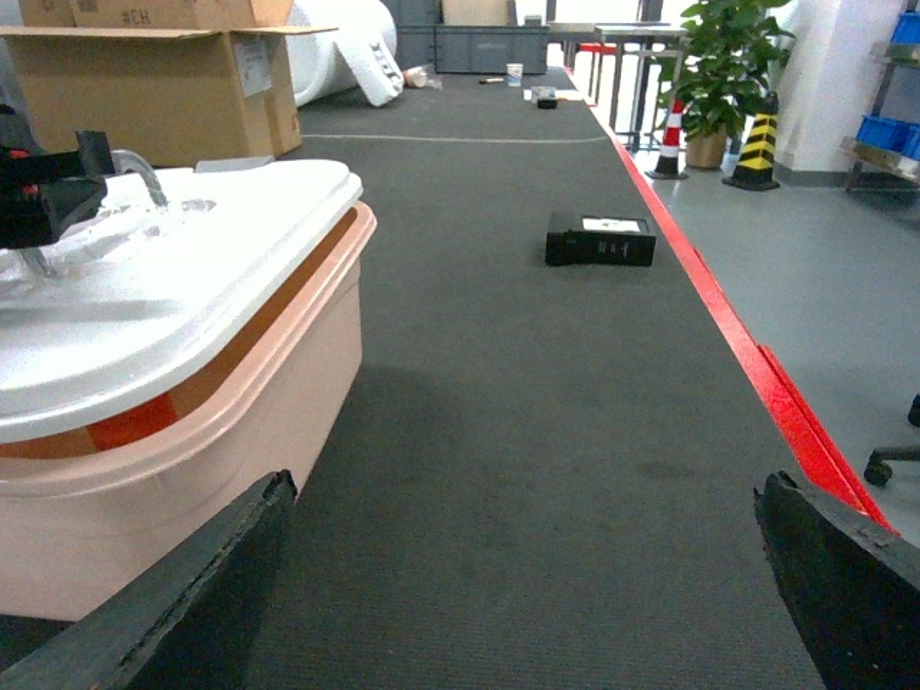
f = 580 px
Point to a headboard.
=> This photo doesn't show any headboard.
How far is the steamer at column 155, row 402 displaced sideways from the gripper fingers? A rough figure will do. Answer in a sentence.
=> I'd need a view that shows the steamer, and this one doesn't.
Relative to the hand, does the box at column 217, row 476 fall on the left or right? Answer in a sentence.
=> That's left.
